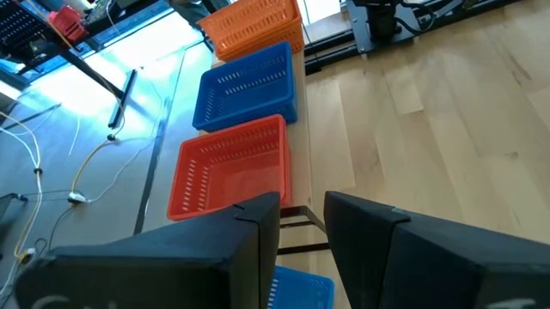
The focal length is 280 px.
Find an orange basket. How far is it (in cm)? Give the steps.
Location: (253, 24)
Endpoints: (208, 34), (301, 21)
Apparent size = sqrt((301 - 208)^2 + (34 - 21)^2) = 94 px
Real size: about 16.5 cm
Distance = focal length * real size / apparent size = 280 * 16.5 / 94 = 49.1 cm
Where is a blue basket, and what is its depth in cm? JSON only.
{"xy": [247, 90], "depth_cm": 47.5}
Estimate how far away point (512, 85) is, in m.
0.460
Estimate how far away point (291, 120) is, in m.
0.394
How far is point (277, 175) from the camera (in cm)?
37.8
